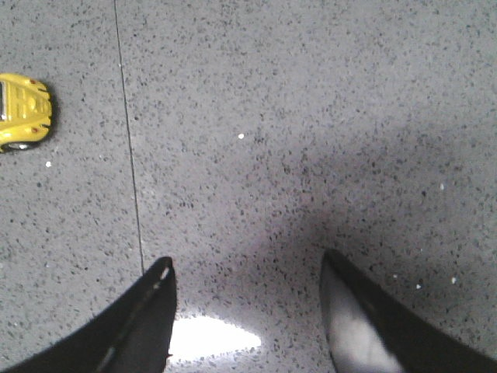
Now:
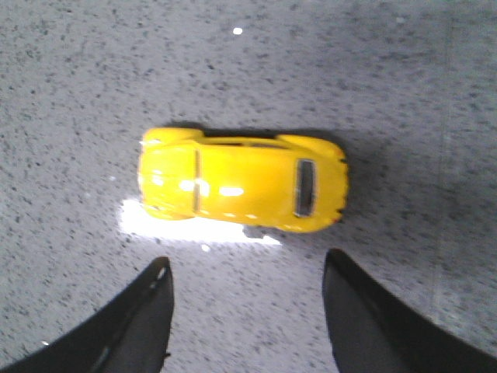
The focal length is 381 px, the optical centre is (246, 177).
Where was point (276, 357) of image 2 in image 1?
[16, 266]
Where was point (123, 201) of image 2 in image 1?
out of view
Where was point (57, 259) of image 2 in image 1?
out of view
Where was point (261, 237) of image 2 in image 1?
out of view
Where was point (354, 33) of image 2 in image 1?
[50, 14]
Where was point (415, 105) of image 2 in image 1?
[97, 49]
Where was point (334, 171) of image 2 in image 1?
[26, 93]
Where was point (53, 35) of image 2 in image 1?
out of view
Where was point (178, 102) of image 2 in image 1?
out of view
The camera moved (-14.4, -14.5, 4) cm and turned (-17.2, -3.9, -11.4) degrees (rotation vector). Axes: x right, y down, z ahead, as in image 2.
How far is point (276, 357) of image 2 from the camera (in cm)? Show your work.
In image 1: (16, 266)
Lens distortion: small
Without the rotation = (16, 266) rotated by (17.2, 3.9, 11.4) degrees = (50, 107)
Parallax in y = 107 - 357 = -250 px
Pixels from centre = 107 - 177 = -70 px
Depth = (focal length * move down - pixels from centre * move ahead) / parallax = (381 * (-14.5) - (-70) * 4) / (-250) = (-5524.5 - (-280)) / (-250) = -5244.5 / (-250) = 21.0 cm
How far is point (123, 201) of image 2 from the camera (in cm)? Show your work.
In image 1: out of view, so can't triangulate
Depth ≈ 21.8 cm
